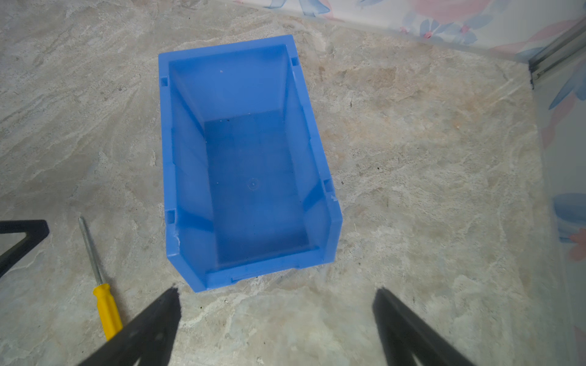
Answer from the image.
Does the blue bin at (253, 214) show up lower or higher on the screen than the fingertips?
higher
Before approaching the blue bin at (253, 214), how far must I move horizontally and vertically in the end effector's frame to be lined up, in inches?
left 1.3 / down 3.2
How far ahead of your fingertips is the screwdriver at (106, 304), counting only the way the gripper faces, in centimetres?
10.1
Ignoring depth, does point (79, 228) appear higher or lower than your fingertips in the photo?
higher
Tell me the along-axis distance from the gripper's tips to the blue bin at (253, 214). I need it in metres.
0.179
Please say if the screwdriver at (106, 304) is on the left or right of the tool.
left
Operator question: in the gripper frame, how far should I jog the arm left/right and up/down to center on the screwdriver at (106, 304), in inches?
left 8.2 / down 5.9
